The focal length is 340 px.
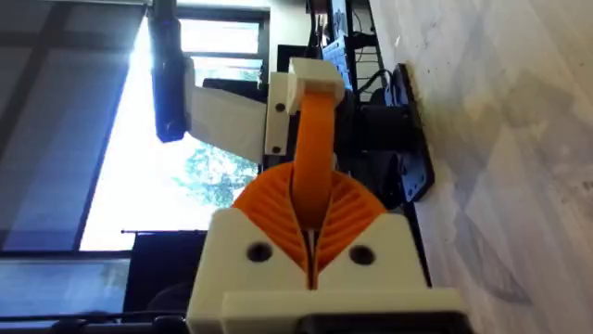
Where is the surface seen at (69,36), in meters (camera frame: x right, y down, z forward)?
(-1.190, -0.646, 1.739)

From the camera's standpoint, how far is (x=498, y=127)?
0.281 metres

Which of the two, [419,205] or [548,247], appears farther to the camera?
[419,205]

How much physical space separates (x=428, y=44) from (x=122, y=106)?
1578 millimetres

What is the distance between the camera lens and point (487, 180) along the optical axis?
29.5 centimetres

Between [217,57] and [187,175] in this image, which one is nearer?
[187,175]

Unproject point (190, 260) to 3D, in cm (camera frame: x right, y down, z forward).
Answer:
(-41.4, 36.9, 127.6)

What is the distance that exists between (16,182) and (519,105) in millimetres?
1790

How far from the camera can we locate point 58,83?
64.08 inches

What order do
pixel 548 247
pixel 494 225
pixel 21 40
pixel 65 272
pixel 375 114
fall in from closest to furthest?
pixel 548 247 → pixel 494 225 → pixel 375 114 → pixel 65 272 → pixel 21 40

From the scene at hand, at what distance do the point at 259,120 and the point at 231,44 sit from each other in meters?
1.613

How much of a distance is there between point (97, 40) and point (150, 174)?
2.687 ft

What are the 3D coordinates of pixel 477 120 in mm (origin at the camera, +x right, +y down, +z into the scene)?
(161, -38, 308)

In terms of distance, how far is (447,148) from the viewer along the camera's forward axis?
1.172ft

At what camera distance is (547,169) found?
233 millimetres

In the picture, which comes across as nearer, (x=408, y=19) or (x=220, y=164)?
(x=408, y=19)

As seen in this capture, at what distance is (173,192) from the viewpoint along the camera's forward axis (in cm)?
149.5

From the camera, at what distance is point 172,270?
4.108 ft

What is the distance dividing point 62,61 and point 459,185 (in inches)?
77.25

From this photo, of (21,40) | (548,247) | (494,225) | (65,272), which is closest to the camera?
(548,247)

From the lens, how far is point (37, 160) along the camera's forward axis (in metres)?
1.467

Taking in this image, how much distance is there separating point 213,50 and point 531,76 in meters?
1.717

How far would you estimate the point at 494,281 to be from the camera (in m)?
0.287
